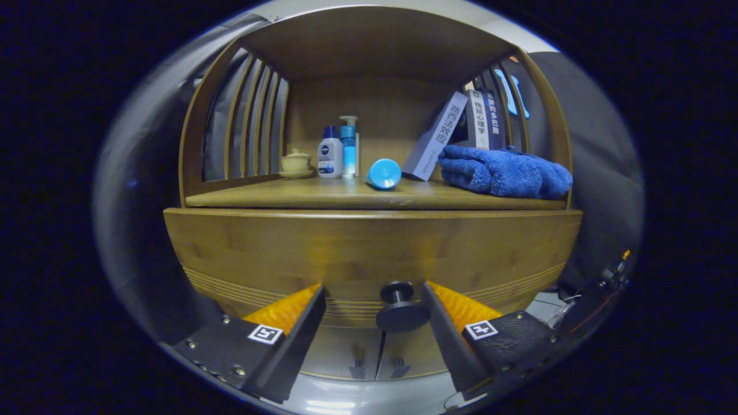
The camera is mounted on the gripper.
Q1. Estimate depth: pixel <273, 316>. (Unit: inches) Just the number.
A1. 3.3

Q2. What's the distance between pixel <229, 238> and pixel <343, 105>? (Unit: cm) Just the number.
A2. 49.4

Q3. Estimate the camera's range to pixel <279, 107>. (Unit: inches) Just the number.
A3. 16.0

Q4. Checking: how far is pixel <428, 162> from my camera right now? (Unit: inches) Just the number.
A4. 13.3

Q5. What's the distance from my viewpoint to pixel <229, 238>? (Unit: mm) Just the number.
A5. 130

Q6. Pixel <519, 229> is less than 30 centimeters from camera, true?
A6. yes

